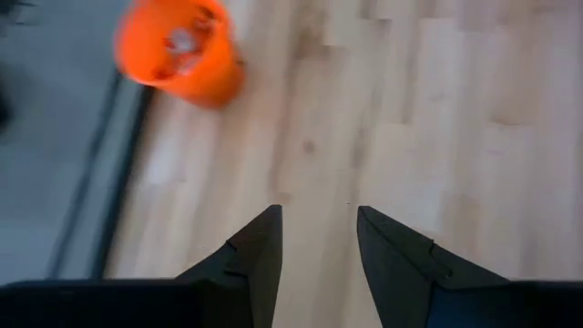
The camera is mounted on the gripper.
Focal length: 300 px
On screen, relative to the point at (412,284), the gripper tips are higher.
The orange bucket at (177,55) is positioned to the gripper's left.
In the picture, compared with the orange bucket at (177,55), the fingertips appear lower.
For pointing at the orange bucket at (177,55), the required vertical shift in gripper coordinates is up.
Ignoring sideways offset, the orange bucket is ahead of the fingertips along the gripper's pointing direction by 33.9 centimeters.
